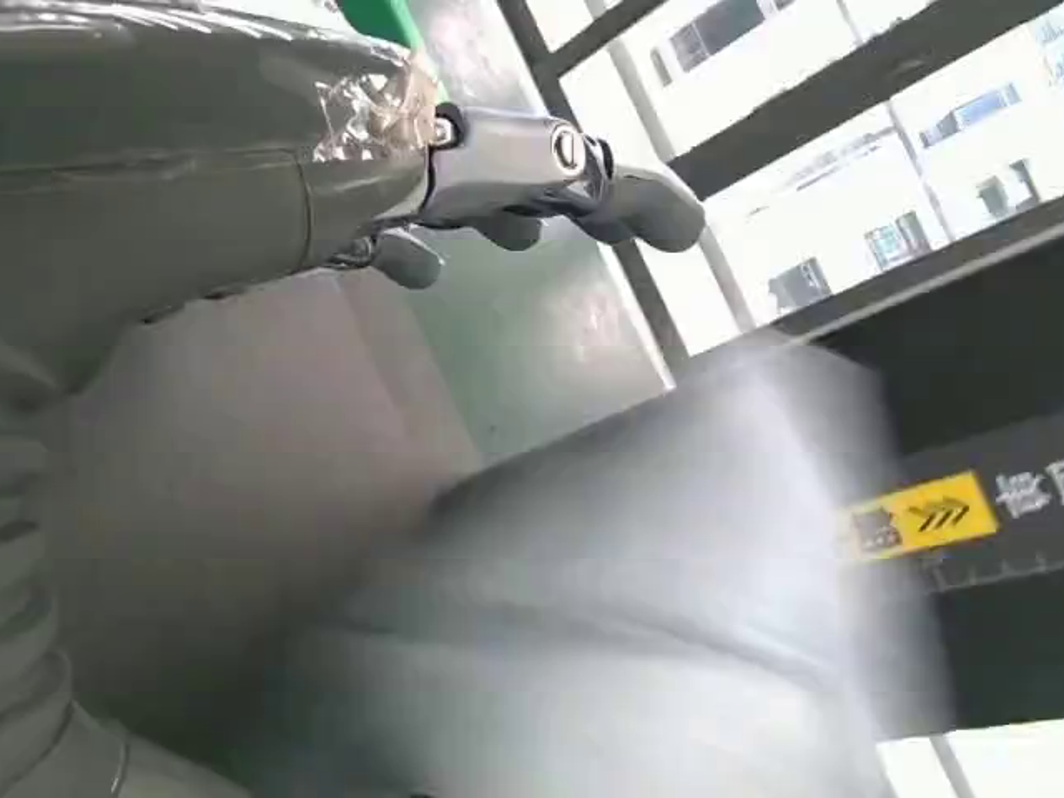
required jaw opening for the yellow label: 2.1 centimetres
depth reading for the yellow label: 22.9 centimetres
